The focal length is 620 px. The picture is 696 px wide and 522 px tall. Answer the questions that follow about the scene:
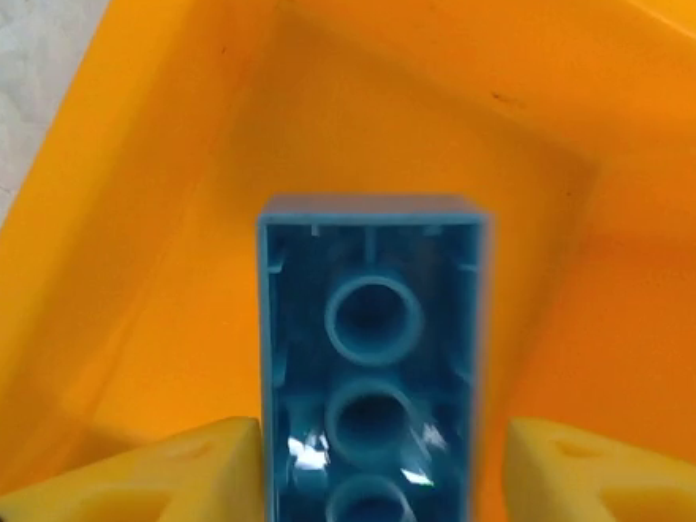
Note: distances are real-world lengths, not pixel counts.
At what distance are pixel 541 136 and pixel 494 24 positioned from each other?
0.176 ft

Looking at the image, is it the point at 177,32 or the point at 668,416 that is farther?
the point at 668,416

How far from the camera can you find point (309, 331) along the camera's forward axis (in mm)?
95

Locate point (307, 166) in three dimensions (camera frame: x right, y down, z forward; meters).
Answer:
(-0.010, -0.024, 0.157)

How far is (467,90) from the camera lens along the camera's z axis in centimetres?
15.1

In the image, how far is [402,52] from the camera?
145 millimetres

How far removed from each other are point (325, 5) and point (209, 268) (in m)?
0.069

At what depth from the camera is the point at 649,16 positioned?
0.093 m

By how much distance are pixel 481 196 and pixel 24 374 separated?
11.4 cm

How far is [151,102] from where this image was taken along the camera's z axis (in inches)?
3.57

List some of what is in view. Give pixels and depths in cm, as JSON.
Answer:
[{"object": "blue lego", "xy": [372, 389], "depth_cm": 9.2}]

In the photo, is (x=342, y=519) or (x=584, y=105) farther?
(x=584, y=105)

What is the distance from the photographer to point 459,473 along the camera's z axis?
3.68 inches

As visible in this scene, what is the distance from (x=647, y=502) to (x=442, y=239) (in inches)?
1.67

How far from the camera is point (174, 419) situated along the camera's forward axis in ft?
0.522

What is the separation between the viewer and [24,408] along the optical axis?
0.101 m

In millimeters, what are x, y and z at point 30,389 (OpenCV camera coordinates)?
(-49, 20, 100)
